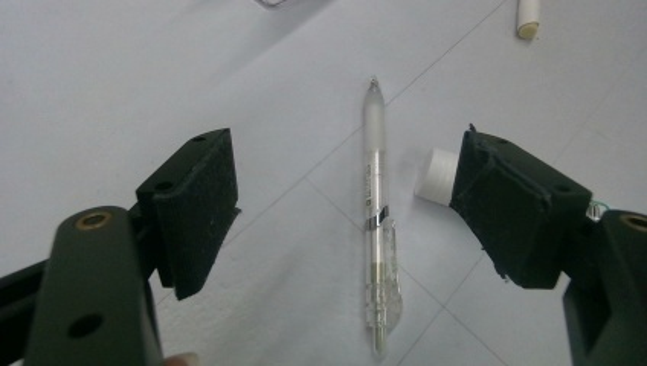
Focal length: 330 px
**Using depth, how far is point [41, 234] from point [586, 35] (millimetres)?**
About 348 millimetres

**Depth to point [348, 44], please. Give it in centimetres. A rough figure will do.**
About 22 centimetres

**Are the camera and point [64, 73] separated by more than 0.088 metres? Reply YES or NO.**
YES

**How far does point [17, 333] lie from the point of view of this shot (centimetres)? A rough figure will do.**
About 6 centimetres

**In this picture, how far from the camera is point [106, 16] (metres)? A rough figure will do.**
About 0.22 metres

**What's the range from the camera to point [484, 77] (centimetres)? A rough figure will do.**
About 21 centimetres

